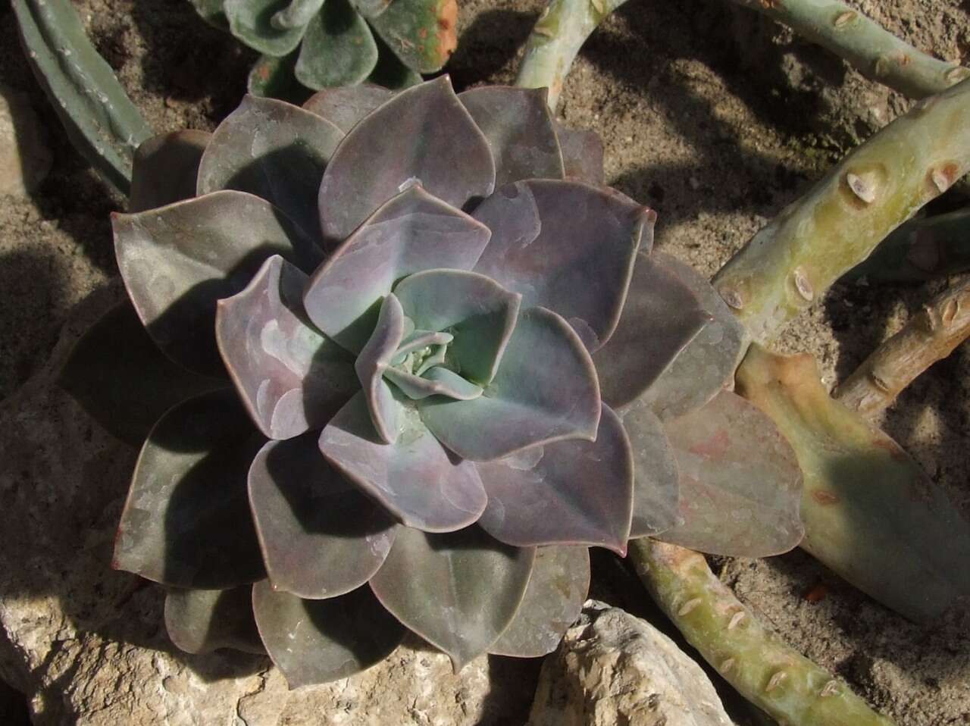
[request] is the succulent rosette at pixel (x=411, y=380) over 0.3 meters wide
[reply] no
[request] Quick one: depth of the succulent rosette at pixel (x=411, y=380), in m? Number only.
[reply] 0.350
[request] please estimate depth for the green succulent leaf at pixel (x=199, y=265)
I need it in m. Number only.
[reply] 0.360
